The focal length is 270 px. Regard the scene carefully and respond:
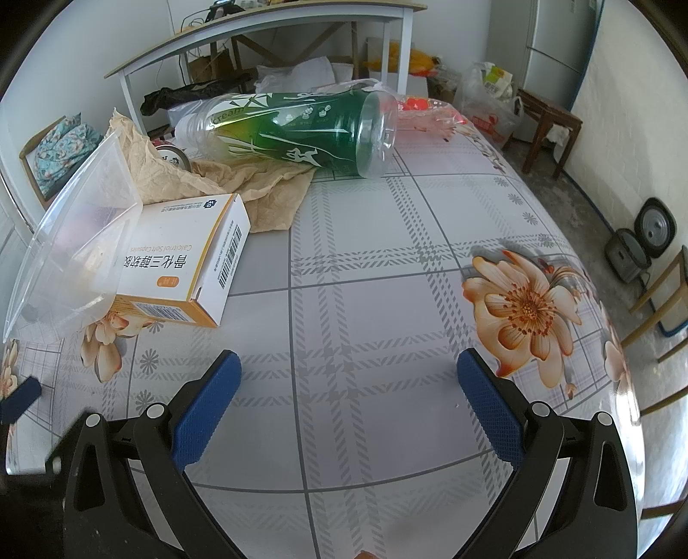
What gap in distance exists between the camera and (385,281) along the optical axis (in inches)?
5.64

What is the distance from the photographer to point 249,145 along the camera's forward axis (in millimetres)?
182

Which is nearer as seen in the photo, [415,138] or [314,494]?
[314,494]

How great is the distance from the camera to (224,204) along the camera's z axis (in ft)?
0.425

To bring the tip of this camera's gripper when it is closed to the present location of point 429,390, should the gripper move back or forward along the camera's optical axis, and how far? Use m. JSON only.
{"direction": "back", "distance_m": 0.020}

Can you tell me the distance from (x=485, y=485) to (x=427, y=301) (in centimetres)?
9.9

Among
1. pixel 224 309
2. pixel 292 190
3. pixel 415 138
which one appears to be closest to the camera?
pixel 224 309

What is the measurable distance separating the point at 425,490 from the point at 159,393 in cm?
13.5

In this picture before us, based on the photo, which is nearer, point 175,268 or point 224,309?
point 175,268

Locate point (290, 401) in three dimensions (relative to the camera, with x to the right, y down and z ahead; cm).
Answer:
(-2.6, 5.2, 10.7)

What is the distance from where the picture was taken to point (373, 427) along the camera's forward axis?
0.101 metres

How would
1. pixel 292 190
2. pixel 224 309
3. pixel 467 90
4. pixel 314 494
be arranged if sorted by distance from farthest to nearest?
1. pixel 467 90
2. pixel 292 190
3. pixel 224 309
4. pixel 314 494

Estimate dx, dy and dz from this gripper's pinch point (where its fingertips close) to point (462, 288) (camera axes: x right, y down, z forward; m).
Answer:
(0.063, -0.034, 0.011)

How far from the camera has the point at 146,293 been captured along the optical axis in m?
0.102

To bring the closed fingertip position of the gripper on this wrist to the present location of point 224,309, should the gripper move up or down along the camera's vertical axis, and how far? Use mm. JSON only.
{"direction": "up", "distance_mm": 22}

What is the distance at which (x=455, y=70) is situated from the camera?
1.233 metres

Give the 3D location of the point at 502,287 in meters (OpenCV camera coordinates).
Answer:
(0.091, 0.003, 0.139)

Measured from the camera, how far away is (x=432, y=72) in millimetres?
1248

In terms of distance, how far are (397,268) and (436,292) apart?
2.6cm

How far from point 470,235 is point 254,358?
15.1 cm

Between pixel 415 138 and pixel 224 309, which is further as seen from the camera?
pixel 415 138

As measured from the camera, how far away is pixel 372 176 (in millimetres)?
190

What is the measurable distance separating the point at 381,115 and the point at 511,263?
13.1 centimetres

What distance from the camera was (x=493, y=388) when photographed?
0.074 metres

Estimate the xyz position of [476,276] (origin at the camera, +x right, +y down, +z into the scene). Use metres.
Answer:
(0.075, -0.004, 0.145)

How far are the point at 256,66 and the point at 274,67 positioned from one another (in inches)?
3.85

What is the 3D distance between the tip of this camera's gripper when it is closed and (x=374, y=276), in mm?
45
